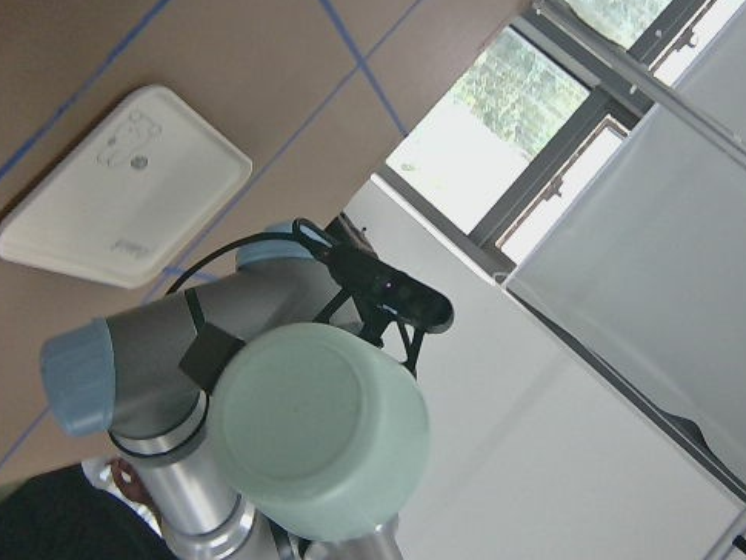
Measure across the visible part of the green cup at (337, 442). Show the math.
Actual size ≈ 13.0 cm
Edges: (231, 362), (409, 496)
Apparent size = sqrt((409 - 231)^2 + (496 - 362)^2) = 223 px
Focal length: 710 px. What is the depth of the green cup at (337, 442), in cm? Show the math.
Distance from the camera = focal length * actual size / apparent size = 710 * 13.0 / 223 = 41.4 cm
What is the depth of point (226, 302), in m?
0.526
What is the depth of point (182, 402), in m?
0.488
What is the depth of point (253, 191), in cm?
103.8
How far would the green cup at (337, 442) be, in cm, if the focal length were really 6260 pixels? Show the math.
Distance from the camera = focal length * actual size / apparent size = 6260 * 13.0 / 223 = 364.9 cm
